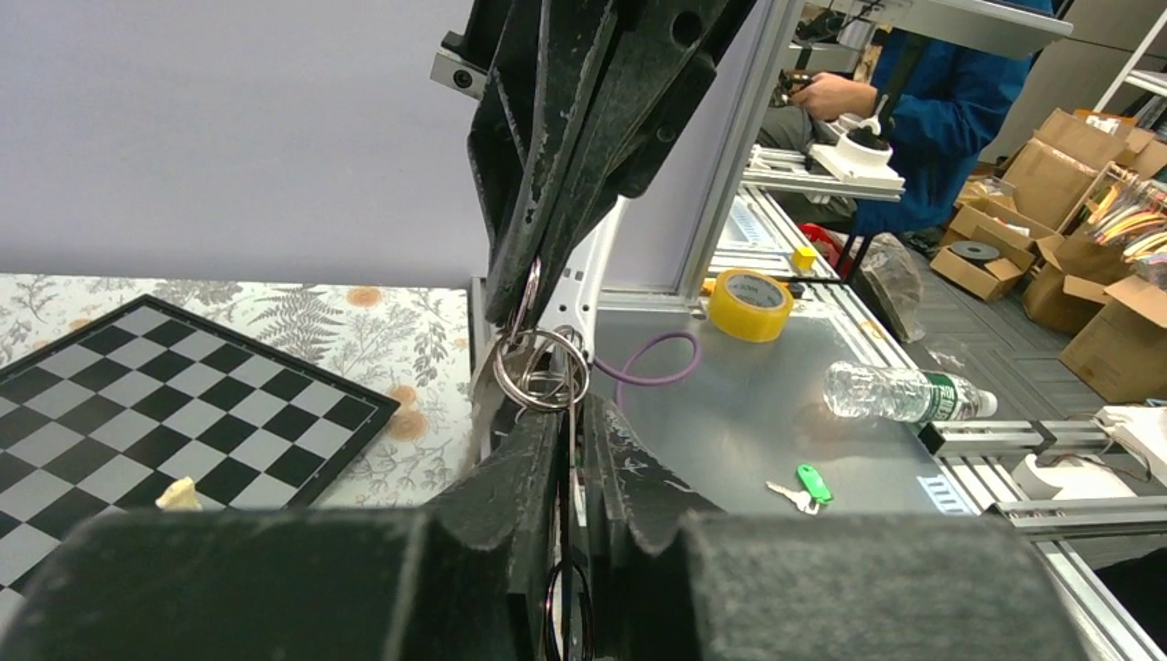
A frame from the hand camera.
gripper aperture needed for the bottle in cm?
~5.9 centimetres

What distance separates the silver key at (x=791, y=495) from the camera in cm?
~58.8 centimetres

